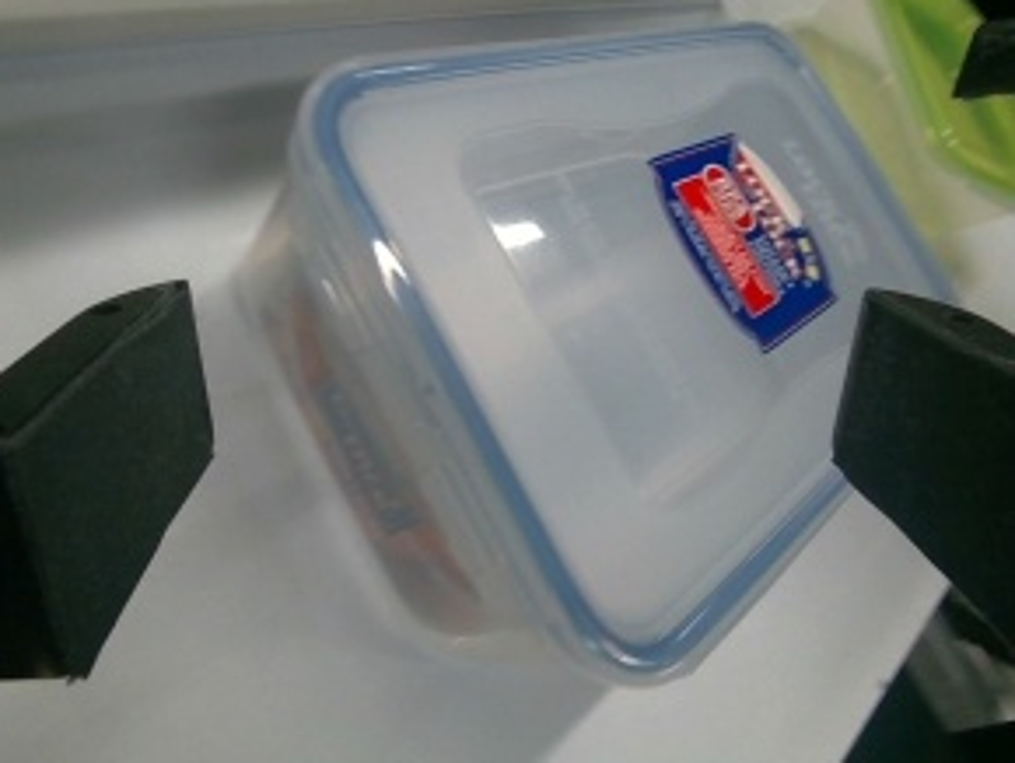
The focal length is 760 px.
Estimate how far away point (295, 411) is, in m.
0.180
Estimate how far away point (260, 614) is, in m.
0.158
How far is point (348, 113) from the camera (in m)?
0.133
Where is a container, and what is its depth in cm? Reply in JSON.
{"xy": [589, 229], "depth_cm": 15.1}
